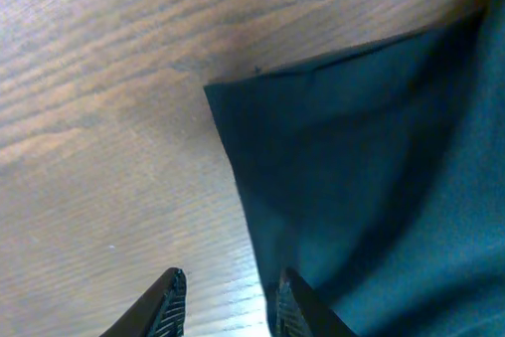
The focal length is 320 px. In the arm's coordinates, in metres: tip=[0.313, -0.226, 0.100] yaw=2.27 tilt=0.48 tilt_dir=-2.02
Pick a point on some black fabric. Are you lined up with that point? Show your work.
Black fabric: at (381, 138)
Going straight down, the gripper lands at: (261, 222)
Gap right in the picture ~ 0.067 m
Gap up in the picture ~ 0.051 m
Picture right, in the arm's axes = (cos(yaw), sin(yaw)) = (cos(2.27), sin(2.27)) = (-0.644, 0.765)
Picture up, in the arm's axes = (-sin(yaw), cos(yaw)) = (-0.765, -0.644)
Move = gap right * picture right + gap up * picture up = 0.067 * (-0.644, 0.765) + 0.051 * (-0.765, -0.644) = (-0.082, 0.018) m
New position = tip + move = (0.313, -0.226) + (-0.082, 0.018) = (0.231, -0.208) m
Length of the move = sqrt((-0.082)**2 + 0.018**2) = 0.084 m
Lined up (within 0.02 m)? 0.084 >= 0.02, so no
